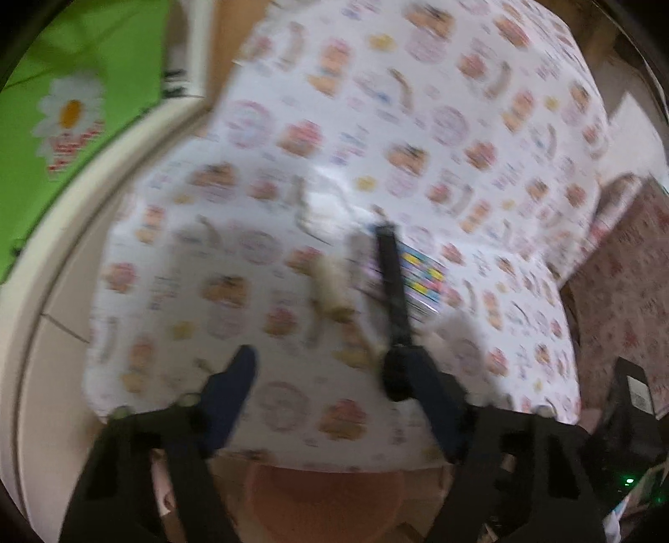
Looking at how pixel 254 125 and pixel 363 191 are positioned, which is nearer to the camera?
pixel 254 125

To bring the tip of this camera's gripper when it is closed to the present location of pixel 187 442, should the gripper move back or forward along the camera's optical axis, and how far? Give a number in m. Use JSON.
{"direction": "back", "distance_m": 0.075}

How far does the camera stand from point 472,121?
16.5 cm

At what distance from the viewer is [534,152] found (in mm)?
174

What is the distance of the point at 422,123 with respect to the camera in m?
0.177

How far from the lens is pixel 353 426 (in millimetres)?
160

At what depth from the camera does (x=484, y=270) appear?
0.275m

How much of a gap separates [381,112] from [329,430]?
244mm

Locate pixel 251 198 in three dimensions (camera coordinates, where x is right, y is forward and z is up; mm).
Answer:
(-72, 213, 75)

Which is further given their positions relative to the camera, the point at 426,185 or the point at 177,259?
the point at 426,185

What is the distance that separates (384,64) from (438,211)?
0.516 ft

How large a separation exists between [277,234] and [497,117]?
231mm

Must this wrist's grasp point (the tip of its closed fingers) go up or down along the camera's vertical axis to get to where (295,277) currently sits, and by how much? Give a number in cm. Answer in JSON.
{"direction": "up", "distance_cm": 3.9}

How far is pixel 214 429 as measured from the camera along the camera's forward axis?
0.226ft

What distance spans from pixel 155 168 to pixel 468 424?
0.901 feet

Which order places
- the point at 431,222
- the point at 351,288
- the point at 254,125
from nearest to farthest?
the point at 254,125, the point at 351,288, the point at 431,222

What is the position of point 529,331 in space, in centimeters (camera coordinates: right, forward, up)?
(24.6, 24.7, -6.2)

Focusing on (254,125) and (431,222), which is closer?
(254,125)

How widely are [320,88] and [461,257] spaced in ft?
0.765

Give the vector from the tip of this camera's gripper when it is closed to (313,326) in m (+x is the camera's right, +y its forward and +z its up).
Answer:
(-0.014, 0.062, 0.001)

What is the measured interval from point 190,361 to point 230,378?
0.308 ft

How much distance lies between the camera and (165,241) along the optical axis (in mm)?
194

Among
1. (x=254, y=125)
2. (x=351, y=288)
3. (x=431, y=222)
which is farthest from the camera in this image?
(x=431, y=222)

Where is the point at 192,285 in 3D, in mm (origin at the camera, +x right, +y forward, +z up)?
(-112, 183, -3)

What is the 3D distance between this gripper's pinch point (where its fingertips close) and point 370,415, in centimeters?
7.7

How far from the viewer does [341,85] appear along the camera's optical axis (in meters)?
0.149

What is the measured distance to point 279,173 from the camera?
0.634 ft
